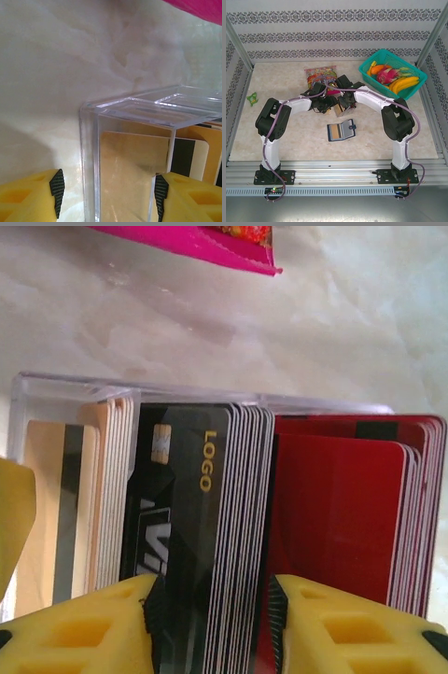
Q1. Are you pointing at the red cards at (337, 507) closely enough that the miss is under 0.02m?
(1) No
(2) Yes
A1. (1)

Q2. For pointing straight at the black cards at (198, 507), is the needed shift up or down in the camera frame?
(1) up
(2) down
A2. (1)

Q3. Along the gripper's forward direction, how far do the fingertips have left to the black cards at (198, 507), in m?
A3. 0.006m.

Q4. How far do I shift left or right to line up with the black cards at (198, 507), in m?
A4. 0.005m to the left.

